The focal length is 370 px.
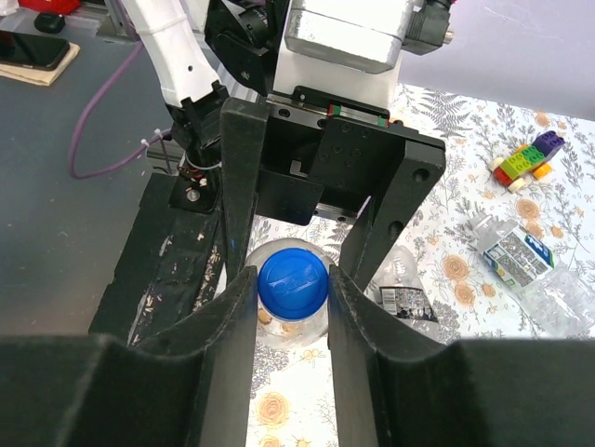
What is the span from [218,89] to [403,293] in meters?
0.35

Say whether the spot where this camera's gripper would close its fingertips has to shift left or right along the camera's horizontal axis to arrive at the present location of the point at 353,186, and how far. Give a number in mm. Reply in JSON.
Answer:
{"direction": "right", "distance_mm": 34}

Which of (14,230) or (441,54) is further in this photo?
(441,54)

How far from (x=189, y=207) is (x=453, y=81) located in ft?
1.96

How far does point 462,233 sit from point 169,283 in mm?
447

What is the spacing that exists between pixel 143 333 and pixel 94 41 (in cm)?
59.3

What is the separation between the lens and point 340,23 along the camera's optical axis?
0.12 metres

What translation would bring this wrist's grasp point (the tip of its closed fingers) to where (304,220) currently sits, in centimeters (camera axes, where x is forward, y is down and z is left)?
(9.8, -2.4, -0.6)

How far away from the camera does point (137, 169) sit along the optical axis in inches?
22.90

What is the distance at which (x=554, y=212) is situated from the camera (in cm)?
60.4

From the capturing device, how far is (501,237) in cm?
49.9

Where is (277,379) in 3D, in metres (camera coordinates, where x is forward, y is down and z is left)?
(0.455, 0.189, 0.025)

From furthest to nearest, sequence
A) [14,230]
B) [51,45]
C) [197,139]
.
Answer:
1. [51,45]
2. [14,230]
3. [197,139]

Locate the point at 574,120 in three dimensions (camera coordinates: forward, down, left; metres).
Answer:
(0.710, -0.210, -0.543)

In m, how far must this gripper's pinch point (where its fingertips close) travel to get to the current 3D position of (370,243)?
0.06

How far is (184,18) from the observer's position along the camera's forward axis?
41.4 cm

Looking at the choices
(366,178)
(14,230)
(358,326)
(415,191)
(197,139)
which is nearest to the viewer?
(358,326)

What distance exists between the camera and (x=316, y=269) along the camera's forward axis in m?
0.15

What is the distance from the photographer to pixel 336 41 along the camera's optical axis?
126 millimetres

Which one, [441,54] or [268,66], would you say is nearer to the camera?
[268,66]

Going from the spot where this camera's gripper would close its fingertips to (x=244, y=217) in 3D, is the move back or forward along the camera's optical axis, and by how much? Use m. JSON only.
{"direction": "forward", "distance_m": 0.042}

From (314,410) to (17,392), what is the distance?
0.46 m

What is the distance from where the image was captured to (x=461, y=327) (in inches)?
19.78

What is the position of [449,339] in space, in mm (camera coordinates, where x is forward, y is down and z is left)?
(494, 152, -206)

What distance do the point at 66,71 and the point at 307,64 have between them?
2.280 feet

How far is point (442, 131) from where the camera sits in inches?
26.36

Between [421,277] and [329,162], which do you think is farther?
[421,277]
